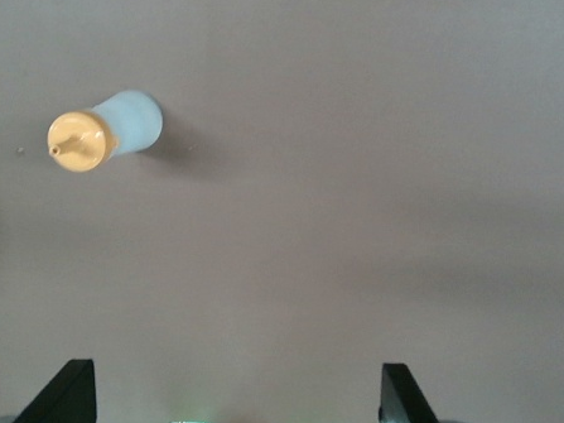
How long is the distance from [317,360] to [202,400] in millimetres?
176

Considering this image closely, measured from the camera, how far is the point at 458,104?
1.842 ft

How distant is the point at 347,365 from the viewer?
0.672 meters

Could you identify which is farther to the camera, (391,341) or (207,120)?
(391,341)

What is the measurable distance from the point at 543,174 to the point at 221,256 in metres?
0.405

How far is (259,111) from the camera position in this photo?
57.2 cm

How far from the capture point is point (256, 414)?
0.703 meters

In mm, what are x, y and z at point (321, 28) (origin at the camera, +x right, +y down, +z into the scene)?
(44, -206, 542)

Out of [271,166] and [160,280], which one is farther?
[160,280]

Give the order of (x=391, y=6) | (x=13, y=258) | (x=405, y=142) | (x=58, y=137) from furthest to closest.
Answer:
(x=13, y=258)
(x=405, y=142)
(x=391, y=6)
(x=58, y=137)

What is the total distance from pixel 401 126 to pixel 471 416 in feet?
1.376

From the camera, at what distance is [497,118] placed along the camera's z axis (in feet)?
1.851

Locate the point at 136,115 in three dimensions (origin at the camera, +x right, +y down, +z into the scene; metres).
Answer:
(-0.154, -0.102, 0.511)

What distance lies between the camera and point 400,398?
0.128 m

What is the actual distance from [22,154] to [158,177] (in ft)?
0.570

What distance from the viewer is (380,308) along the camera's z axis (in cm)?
64.4

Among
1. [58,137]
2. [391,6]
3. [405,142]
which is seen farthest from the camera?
[405,142]

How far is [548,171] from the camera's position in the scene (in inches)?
22.87

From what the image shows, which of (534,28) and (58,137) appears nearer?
(58,137)

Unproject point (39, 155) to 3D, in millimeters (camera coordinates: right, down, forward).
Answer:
(-302, -69, 599)

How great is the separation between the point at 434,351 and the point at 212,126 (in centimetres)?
41.4

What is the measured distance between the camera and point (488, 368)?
0.664 meters

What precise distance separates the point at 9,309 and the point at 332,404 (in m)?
0.466
